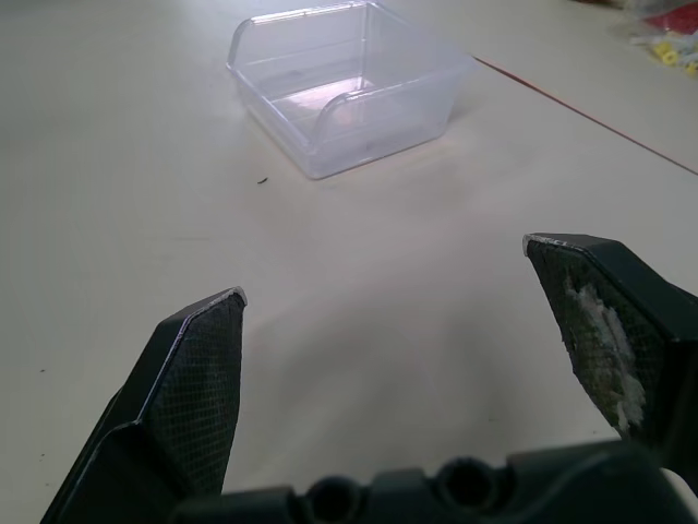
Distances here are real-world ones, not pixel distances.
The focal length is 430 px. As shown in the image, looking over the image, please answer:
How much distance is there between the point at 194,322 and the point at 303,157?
13.0 centimetres

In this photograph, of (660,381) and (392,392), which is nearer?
(660,381)

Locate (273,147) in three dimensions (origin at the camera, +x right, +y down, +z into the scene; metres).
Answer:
(-0.035, -0.057, 0.216)

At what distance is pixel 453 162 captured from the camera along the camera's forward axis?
8.72 inches

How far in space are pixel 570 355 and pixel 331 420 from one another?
68 mm

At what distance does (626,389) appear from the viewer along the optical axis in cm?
6.7

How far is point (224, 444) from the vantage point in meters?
0.08

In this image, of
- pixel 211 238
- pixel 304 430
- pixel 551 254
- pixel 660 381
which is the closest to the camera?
pixel 660 381

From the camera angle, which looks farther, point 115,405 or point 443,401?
point 443,401

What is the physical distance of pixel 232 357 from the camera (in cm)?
9.2

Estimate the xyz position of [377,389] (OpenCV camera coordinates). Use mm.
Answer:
(11, 39, 132)

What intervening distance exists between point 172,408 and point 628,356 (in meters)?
0.07

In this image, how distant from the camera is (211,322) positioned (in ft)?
0.28

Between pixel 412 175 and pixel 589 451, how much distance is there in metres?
0.17

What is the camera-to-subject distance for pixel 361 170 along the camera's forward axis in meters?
0.21

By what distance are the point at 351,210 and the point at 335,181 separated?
0.02 m

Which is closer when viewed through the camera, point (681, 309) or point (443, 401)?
point (681, 309)

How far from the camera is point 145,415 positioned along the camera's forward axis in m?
0.06

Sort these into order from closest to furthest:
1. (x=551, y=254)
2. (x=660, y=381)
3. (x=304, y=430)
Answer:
(x=660, y=381)
(x=551, y=254)
(x=304, y=430)

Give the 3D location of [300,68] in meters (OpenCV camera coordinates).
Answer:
(-0.025, -0.114, 0.253)

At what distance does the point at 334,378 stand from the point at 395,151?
131mm

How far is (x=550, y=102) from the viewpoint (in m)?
0.27

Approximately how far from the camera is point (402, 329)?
0.15m
